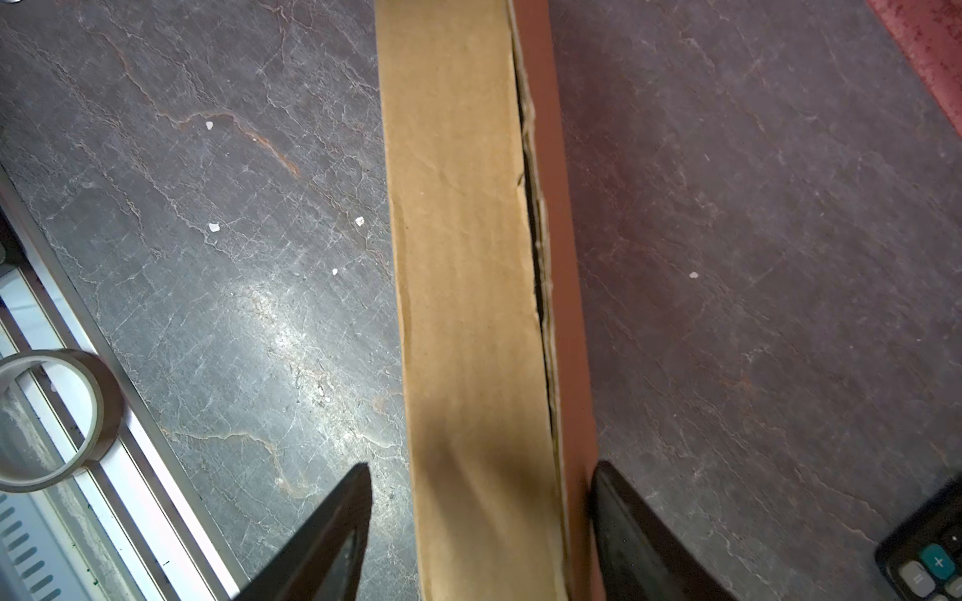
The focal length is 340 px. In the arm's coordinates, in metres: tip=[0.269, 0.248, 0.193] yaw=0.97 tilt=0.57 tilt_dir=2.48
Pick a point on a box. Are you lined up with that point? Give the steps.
Box: pixel (502, 443)
Where the gripper would land: (470, 475)
Error right in the image ≈ 0.009 m
Error up in the image ≈ 0.010 m
Image right, in the arm's axes = (cos(yaw), sin(yaw)) = (cos(0.97), sin(0.97)) = (0.565, 0.825)
Image up, in the arm's axes = (-sin(yaw), cos(yaw)) = (-0.825, 0.565)
Move = error right · image right + error up · image up = 0.009 · (0.565, 0.825) + 0.010 · (-0.825, 0.565) = (-0.003, 0.013) m
New position = tip + move = (0.269, 0.248) + (-0.003, 0.013) = (0.266, 0.261) m
Length of the move = √((-0.003)² + 0.013²) = 0.013 m
Lined up (within 0.02 m)? 0.013 < 0.02, so yes
